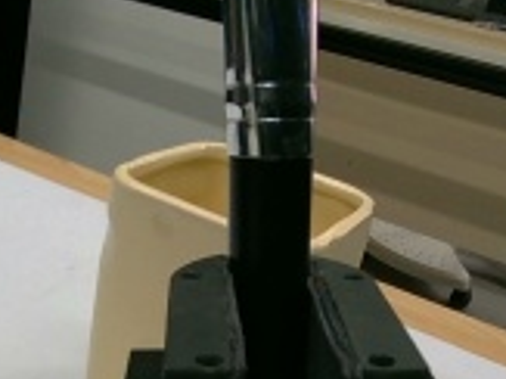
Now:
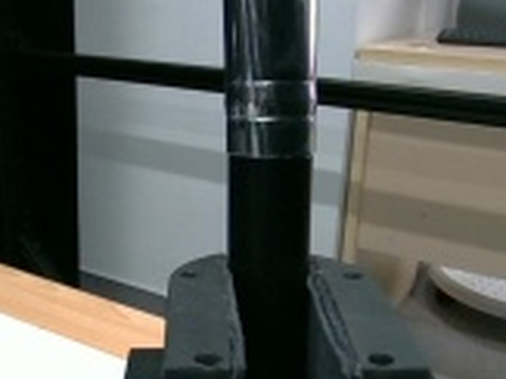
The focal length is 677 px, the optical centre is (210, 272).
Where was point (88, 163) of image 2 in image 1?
[34, 72]
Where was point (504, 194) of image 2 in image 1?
[425, 151]
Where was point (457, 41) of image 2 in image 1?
[404, 4]
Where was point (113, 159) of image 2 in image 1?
[60, 72]
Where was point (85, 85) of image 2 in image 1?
out of view
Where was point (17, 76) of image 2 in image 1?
out of view
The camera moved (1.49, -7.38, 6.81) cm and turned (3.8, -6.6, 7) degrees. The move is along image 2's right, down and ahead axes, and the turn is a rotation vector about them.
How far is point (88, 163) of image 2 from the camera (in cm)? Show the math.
In image 1: (34, 72)
Lens distortion: small
With the camera's turn undone = (34, 72) rotated by (-3.8, 6.6, -7) degrees = (98, 141)
Parallax in y = 141 - 163 = -22 px
Pixels from centre = 141 - 272 = -131 px
Depth = (focal length * move down - pixels from centre * move ahead) / parallax = (677 * (-7.38) - (-131) * 6.81) / (-22) = (-4996.26 - (-892.11)) / (-22) = -4104.15 / (-22) = 186.6 cm
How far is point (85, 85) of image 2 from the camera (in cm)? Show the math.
In image 1: out of view, so can't triangulate
Depth by eye ≈ 174.8 cm
